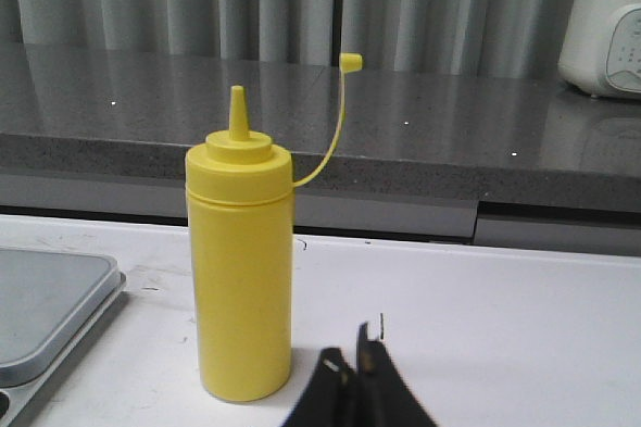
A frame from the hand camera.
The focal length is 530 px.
[request] If the hand keeps moving straight where it points, how far until the fingertips are level with the scale at pixel x=54, y=292 (inches)? Number only.
[reply] 10.3
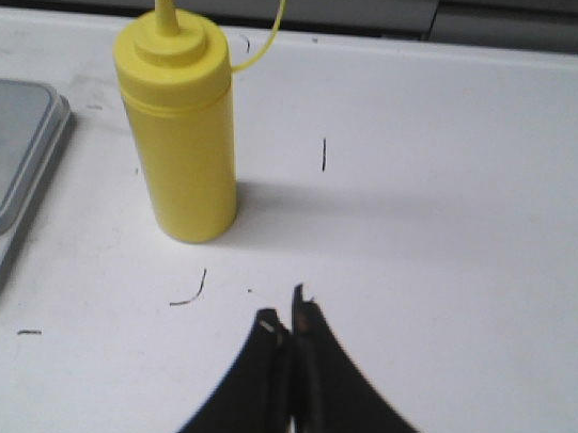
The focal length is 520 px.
[request] If the hand keeps moving straight where it points, how far until the fingertips are level with the scale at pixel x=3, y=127 (inches)? Number only.
[reply] 11.8
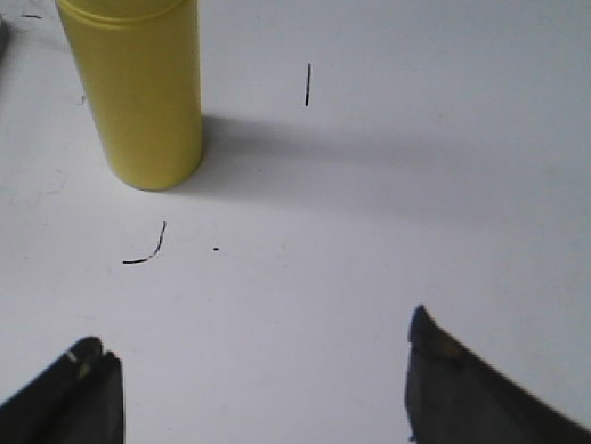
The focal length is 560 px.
[request] If the hand keeps moving straight where it points, how far until the fingertips are level with the bottle (inches)? Number only.
[reply] 5.7
